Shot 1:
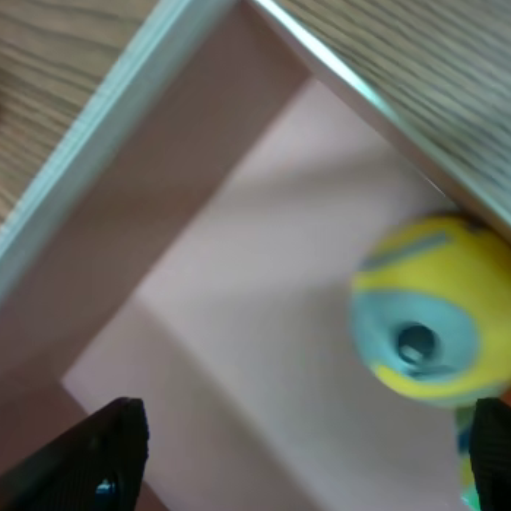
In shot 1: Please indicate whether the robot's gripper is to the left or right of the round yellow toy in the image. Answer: Left.
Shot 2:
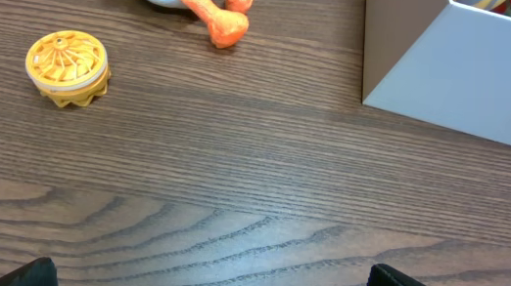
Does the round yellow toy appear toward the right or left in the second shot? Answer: Left.
